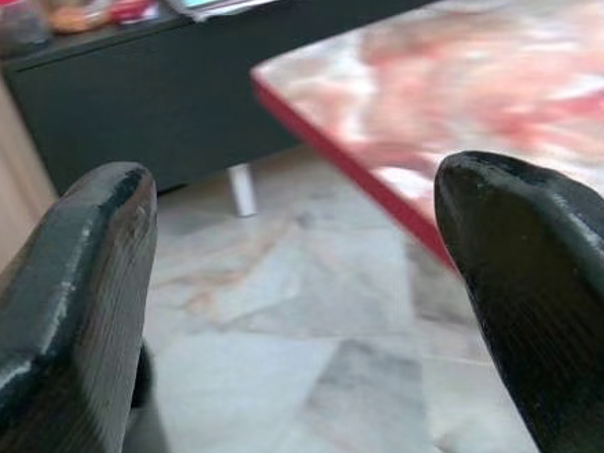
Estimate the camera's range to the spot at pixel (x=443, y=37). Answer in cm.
It's 36.8 centimeters away.
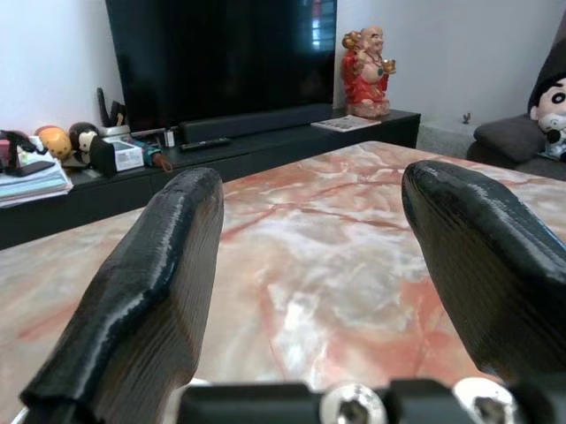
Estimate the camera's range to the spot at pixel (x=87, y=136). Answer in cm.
It's 124.7 centimeters away.
